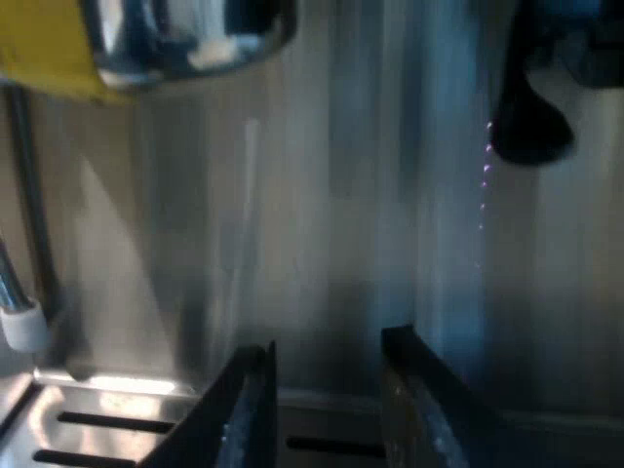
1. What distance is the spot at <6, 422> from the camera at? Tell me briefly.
Roughly 20.7cm.
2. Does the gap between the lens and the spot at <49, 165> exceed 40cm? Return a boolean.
False
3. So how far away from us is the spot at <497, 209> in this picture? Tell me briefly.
Estimated at 16.9cm.
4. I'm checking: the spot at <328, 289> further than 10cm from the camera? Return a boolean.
True
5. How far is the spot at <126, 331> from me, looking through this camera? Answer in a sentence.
The depth is 20.7cm.
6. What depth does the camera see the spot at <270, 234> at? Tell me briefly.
Close to 18.2cm.
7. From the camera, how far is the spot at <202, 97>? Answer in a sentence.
It's about 16.5cm away.
